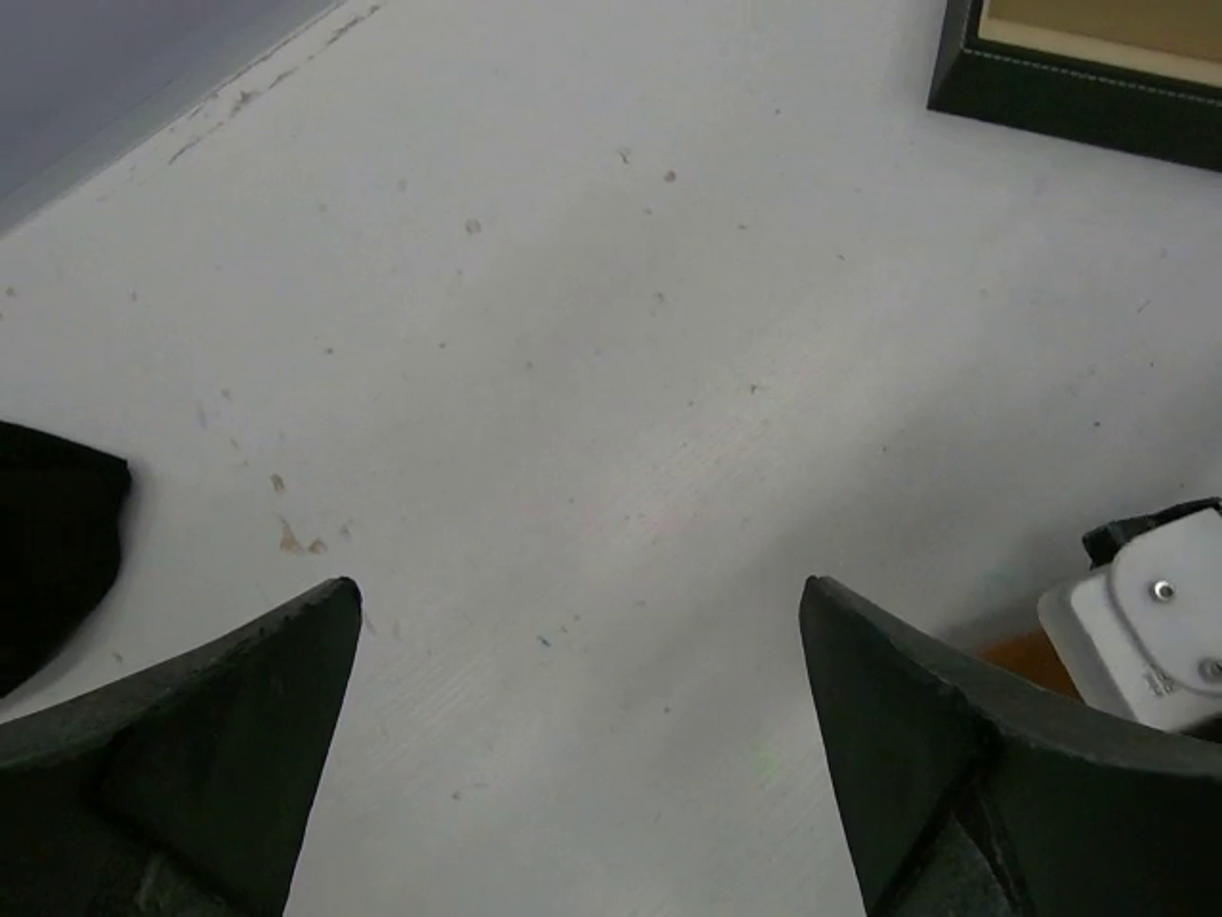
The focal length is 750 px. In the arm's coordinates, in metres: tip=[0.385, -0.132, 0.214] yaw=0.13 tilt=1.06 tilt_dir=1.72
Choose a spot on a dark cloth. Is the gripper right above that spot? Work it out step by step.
Dark cloth: pixel (48, 554)
Going straight down, the gripper lands at: (617, 610)
Error right in the image ≈ -0.258 m
Error up in the image ≈ 0.024 m
Image right, in the arm's axes = (cos(yaw), sin(yaw)) = (cos(0.13), sin(0.13)) = (0.992, 0.130)
Image up, in the arm's axes = (-sin(yaw), cos(yaw)) = (-0.130, 0.992)
Move = error right * image right + error up * image up = -0.258 * (0.992, 0.130) + 0.024 * (-0.130, 0.992) = (-0.259, -0.010) m
Goal = tip + move = (0.385, -0.132) + (-0.259, -0.010) = (0.126, -0.142) m
Length of the move = sqrt((-0.259)^2 + (-0.010)^2) = 0.259 m
Lined up (within 0.02 m)? 0.259 >= 0.02, so no
